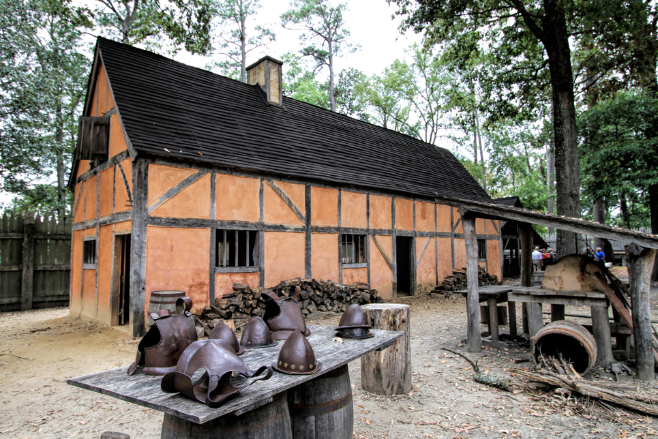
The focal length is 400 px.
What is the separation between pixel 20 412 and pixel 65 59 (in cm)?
1658

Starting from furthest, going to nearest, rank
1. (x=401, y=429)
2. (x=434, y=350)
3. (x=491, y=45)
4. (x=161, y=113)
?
(x=491, y=45), (x=161, y=113), (x=434, y=350), (x=401, y=429)

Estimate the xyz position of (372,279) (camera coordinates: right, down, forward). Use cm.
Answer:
(133, 181, 1228)

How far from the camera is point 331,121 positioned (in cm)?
1488

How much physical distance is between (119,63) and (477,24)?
34.7ft

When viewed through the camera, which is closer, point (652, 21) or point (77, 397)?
point (77, 397)

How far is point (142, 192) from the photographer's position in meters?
7.87

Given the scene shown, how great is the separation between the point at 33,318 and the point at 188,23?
910 cm

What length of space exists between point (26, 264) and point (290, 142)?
26.7 feet

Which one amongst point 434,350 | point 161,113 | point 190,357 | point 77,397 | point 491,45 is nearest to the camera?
point 190,357

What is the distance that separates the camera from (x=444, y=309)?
11545mm

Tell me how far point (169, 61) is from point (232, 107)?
2144 millimetres

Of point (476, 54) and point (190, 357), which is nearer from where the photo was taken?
point (190, 357)

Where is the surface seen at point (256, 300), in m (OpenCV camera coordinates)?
(-1.60, 1.79, 8.85)

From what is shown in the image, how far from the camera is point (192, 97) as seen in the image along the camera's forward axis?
10.6 m

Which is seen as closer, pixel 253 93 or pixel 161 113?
pixel 161 113

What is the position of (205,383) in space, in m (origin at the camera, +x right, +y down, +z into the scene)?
(-0.63, 0.84, 2.06)

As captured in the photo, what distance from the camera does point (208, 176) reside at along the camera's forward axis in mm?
8823

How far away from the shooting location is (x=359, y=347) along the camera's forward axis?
323cm

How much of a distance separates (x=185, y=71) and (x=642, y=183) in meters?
14.9

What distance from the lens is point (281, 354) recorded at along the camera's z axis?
102 inches

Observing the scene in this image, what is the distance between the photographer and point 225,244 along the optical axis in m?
9.02

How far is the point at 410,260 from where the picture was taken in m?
13.8
